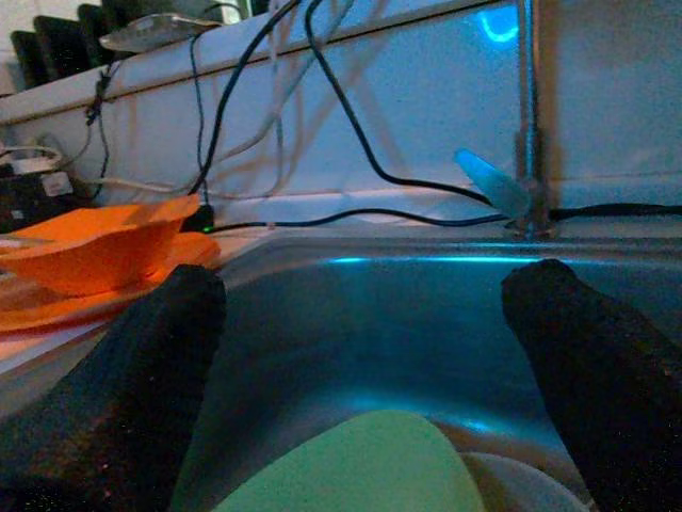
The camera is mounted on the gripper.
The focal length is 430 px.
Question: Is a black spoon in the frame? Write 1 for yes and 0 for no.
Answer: 0

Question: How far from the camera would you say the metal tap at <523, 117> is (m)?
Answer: Maybe 0.34 m.

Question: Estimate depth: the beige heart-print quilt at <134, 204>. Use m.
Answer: I'd need a view that shows the beige heart-print quilt, and this one doesn't.

